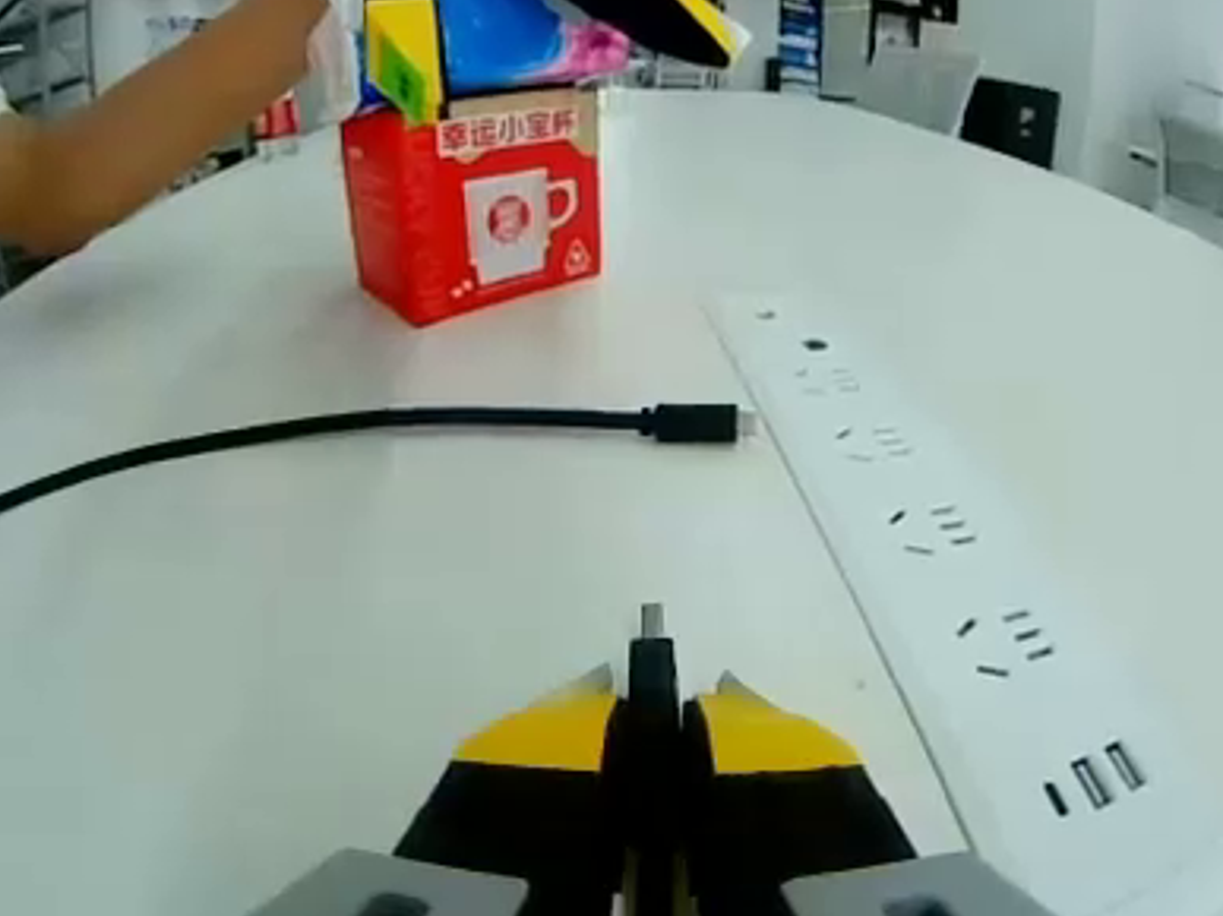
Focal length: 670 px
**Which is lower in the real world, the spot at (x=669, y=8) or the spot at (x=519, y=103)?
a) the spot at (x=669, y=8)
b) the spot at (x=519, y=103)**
b

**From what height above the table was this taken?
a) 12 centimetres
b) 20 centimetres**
a

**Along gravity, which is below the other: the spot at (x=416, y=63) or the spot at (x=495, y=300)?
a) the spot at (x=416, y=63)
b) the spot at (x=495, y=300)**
b

